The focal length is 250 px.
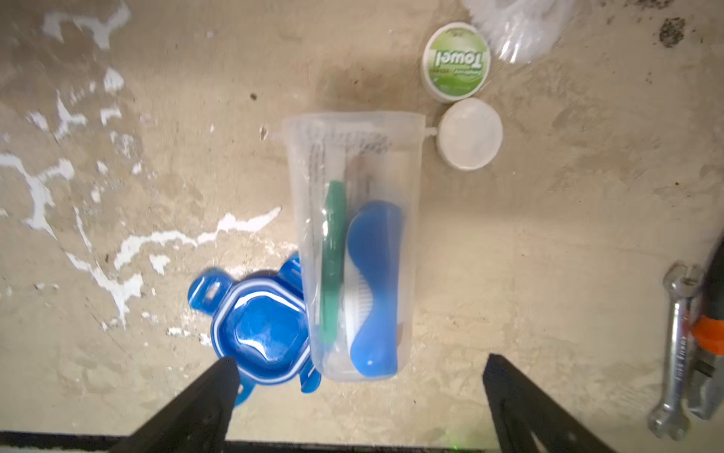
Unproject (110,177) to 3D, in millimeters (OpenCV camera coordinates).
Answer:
(-191, -34, 194)

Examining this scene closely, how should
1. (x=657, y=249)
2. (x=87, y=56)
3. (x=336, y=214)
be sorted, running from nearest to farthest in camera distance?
(x=336, y=214)
(x=87, y=56)
(x=657, y=249)

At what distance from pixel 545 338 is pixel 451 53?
0.741 ft

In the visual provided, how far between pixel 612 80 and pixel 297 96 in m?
0.232

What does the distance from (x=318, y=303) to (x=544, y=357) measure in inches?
8.27

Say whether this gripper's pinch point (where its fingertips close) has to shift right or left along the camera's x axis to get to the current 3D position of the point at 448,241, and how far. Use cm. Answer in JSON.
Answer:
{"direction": "right", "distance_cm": 7.0}

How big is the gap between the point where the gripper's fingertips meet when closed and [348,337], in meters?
0.048

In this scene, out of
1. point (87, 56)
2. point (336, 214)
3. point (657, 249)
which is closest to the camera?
point (336, 214)

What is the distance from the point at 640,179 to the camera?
198mm

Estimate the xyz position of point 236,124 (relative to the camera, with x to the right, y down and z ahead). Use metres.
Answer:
(-0.092, -0.070, 0.188)

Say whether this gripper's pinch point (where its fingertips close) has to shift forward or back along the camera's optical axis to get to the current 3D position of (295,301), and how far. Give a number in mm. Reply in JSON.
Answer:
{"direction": "forward", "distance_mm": 108}

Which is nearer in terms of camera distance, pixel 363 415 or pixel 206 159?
pixel 206 159

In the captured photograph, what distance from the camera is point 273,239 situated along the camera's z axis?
0.202 meters

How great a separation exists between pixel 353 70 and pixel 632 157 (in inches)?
8.73

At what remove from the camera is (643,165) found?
19.6 centimetres

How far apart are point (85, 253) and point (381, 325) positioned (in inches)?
9.50

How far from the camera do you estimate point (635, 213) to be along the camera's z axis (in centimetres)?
20.2

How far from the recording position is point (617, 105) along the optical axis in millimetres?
189

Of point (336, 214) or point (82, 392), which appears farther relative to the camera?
point (82, 392)

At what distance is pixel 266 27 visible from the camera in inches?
7.04

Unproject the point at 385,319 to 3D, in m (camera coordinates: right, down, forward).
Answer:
(0.014, 0.048, 0.139)

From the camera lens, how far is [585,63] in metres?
0.185

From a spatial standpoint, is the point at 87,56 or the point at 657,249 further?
the point at 657,249

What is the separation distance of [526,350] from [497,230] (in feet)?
0.339

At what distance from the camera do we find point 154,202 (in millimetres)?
197

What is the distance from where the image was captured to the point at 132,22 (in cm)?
17.8

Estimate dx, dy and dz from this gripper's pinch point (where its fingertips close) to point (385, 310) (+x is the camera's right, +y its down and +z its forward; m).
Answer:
(0.013, -0.008, 0.042)
